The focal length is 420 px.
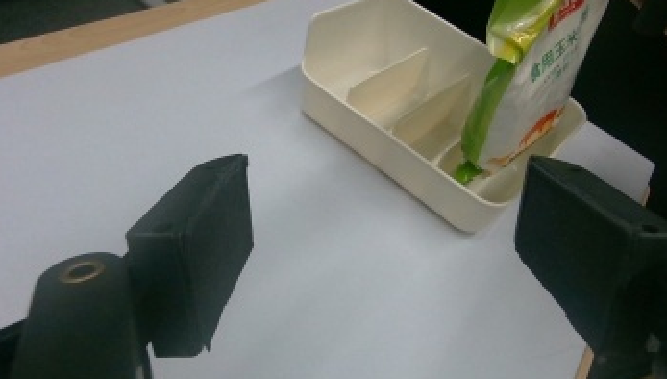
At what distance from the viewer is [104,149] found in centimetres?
34.1

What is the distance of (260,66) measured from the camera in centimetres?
45.4

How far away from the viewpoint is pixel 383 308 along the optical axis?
0.29m

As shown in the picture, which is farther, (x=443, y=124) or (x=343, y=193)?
(x=443, y=124)

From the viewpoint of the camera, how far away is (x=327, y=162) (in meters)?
0.38

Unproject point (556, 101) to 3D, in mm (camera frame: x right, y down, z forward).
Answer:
(166, -66, 300)

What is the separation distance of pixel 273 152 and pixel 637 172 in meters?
0.42

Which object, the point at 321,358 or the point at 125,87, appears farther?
the point at 125,87

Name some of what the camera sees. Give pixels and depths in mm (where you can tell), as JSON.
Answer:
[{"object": "tray", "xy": [366, 116]}, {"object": "pouch", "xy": [527, 58], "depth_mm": 244}]

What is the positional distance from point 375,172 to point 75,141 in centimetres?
24.7

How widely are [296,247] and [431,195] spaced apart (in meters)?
0.12

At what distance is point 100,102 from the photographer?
375 millimetres

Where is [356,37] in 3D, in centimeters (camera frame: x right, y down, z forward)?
(2.4, -15.5, 42.9)

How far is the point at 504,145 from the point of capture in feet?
0.95

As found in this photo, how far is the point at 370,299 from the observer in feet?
0.97

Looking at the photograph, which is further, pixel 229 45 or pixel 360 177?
pixel 229 45

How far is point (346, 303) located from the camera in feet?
0.96

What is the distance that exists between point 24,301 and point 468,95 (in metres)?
0.40
